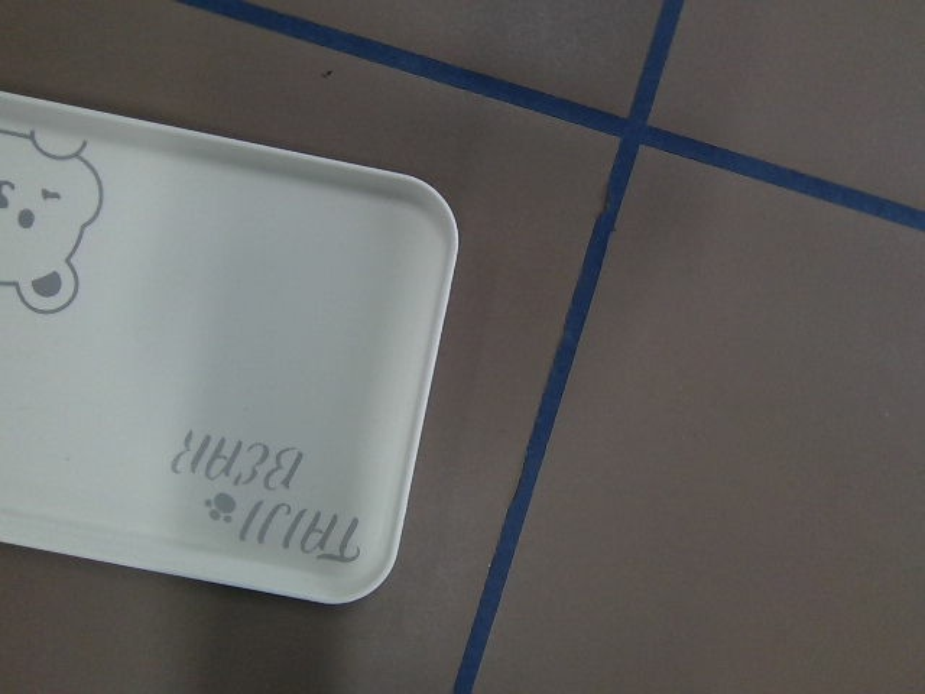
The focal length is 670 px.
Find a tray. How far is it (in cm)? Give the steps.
Position in the image: (223, 307)
Edges: (149, 568), (235, 140)
Size in pixels = √((235 - 149)² + (568 - 140)²) = 437 px
Physical size ≈ 22.6 cm
Depth = focal length · physical size / size in pixels = 670 · 22.6 / 437 = 34.6 cm
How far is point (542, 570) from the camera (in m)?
0.36
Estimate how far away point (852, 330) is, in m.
0.36
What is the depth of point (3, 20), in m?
0.33
